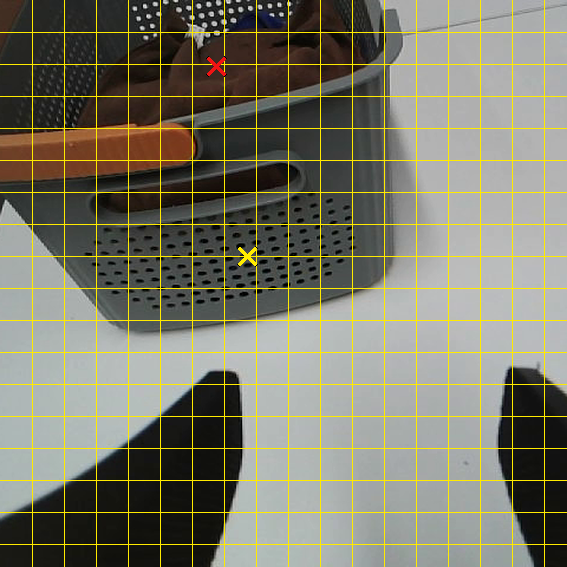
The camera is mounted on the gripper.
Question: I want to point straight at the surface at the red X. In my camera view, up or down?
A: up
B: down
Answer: A

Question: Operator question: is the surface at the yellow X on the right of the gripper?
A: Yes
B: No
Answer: B

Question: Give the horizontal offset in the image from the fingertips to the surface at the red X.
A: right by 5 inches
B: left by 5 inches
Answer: B

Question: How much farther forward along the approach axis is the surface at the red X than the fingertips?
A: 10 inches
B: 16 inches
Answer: B

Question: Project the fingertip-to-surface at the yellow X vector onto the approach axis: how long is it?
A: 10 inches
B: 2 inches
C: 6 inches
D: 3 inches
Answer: A

